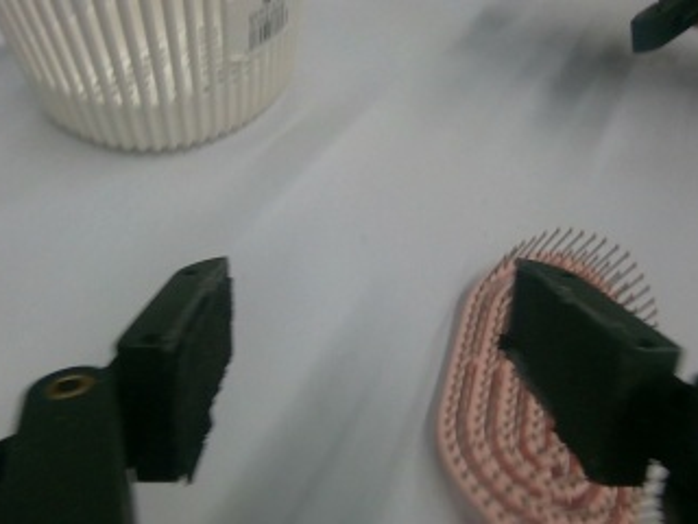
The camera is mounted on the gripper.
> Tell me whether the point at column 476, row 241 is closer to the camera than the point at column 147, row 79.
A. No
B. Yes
A
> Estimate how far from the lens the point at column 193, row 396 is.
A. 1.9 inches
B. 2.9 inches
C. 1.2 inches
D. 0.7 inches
B
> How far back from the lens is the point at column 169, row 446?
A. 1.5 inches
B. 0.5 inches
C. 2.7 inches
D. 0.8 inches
C
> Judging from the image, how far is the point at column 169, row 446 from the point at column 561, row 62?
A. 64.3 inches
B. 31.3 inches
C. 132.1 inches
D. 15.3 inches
D
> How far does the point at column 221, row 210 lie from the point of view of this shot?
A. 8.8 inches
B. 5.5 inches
A
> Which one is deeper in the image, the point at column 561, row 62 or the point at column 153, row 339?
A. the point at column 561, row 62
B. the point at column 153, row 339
A
